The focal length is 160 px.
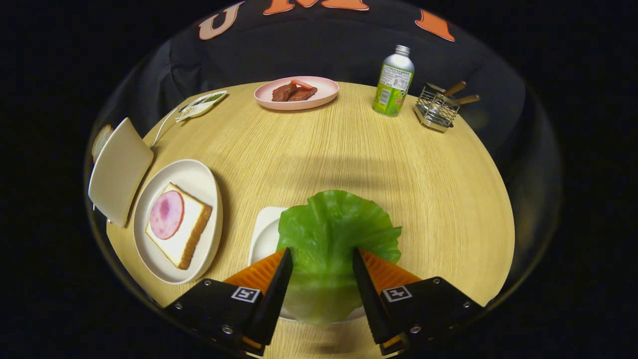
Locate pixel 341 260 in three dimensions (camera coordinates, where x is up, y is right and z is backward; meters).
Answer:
(-0.077, 0.016, -0.135)

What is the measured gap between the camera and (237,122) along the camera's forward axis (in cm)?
28.4

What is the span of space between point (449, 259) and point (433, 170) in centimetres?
15.3

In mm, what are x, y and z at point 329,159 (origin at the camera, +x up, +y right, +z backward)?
(41, 7, -220)

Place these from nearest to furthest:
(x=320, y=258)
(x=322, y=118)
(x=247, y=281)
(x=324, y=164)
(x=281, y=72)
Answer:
1. (x=247, y=281)
2. (x=320, y=258)
3. (x=324, y=164)
4. (x=322, y=118)
5. (x=281, y=72)

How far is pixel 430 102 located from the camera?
0.232 meters

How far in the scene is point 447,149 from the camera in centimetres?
24.7

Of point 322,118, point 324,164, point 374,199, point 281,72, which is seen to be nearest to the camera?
point 374,199

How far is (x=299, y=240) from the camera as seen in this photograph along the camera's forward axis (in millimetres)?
145

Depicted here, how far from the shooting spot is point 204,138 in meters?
0.257

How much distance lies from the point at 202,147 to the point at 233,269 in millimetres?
254

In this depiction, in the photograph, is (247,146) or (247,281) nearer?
(247,281)

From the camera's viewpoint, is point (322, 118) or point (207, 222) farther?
point (322, 118)

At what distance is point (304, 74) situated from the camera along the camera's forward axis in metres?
0.477

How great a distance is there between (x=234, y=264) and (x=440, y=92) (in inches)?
17.68

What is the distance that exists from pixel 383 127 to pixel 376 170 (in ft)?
0.394

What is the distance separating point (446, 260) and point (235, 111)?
19.93 inches

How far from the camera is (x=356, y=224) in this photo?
0.150m

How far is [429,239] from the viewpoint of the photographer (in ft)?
0.507

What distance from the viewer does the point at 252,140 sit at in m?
0.248

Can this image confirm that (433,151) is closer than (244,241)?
No

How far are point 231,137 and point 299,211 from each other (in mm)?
217

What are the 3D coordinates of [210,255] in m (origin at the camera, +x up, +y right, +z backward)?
(-0.082, -0.117, -0.123)
